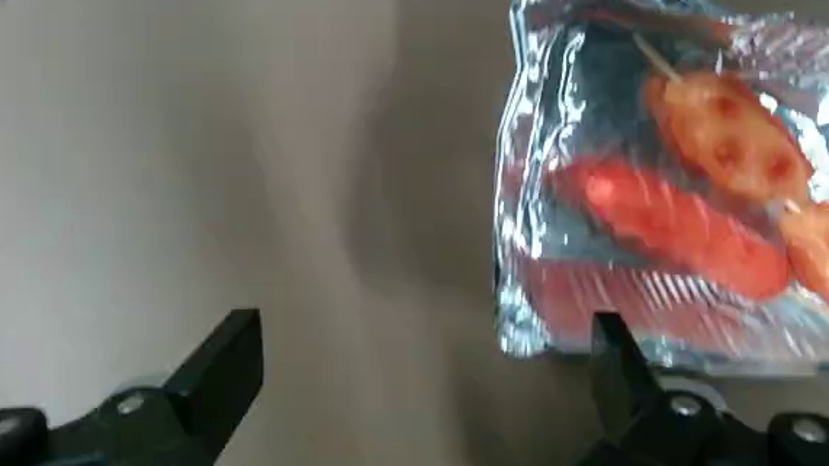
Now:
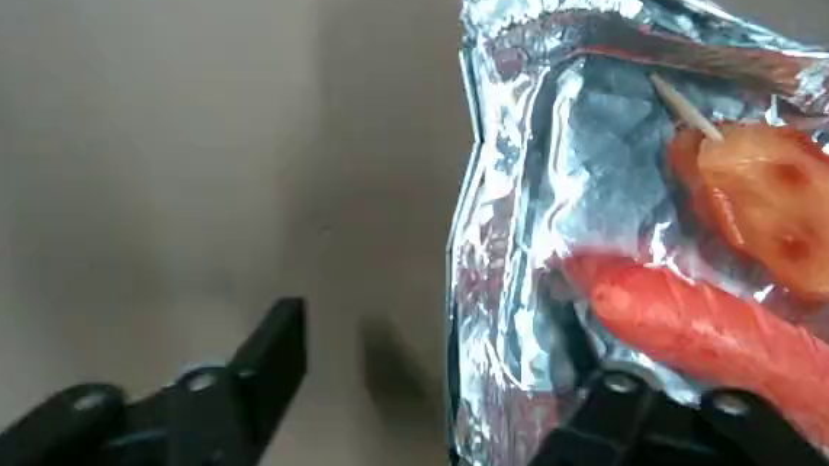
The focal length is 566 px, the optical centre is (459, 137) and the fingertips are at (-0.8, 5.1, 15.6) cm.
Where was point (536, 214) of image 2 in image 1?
[548, 129]
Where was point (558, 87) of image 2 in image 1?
[567, 40]
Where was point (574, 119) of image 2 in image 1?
[578, 64]
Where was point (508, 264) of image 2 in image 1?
[527, 165]
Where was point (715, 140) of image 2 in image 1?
[676, 82]
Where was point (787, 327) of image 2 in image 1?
[717, 214]
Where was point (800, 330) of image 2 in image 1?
[726, 216]
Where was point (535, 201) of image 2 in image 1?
[547, 120]
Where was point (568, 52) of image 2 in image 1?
[577, 16]
